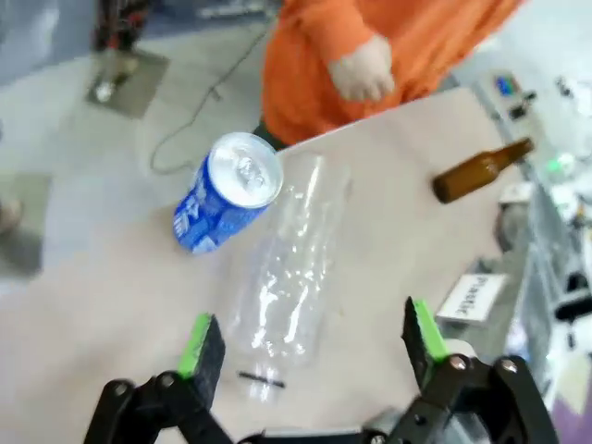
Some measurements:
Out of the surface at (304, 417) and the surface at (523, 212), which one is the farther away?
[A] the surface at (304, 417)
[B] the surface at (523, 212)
B
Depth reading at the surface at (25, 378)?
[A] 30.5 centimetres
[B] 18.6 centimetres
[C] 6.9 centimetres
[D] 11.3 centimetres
B
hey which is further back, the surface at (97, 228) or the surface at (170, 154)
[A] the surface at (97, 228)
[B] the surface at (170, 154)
B
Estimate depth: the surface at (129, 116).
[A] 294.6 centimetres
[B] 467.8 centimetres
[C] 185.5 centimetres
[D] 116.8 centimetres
D
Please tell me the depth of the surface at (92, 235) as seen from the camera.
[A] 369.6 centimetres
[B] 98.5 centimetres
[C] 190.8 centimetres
B
